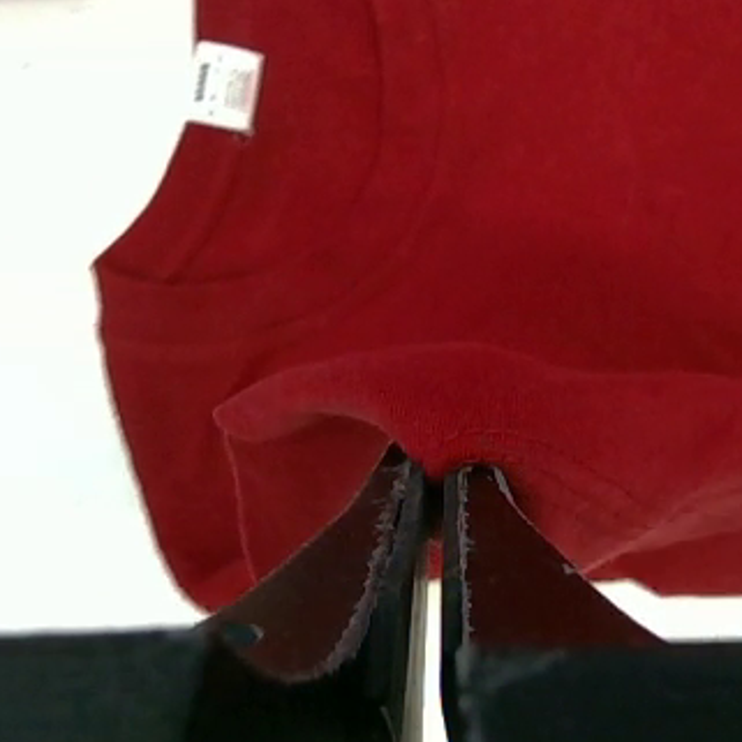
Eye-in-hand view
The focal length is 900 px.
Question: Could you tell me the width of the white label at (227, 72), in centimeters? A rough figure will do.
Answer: Approx. 2 centimeters.

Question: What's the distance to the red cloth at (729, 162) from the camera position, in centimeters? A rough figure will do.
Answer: Approx. 29 centimeters.

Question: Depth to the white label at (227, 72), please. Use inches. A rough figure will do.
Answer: Approx. 11 inches.

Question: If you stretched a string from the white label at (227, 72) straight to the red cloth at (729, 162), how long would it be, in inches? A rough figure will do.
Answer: Approx. 6 inches.

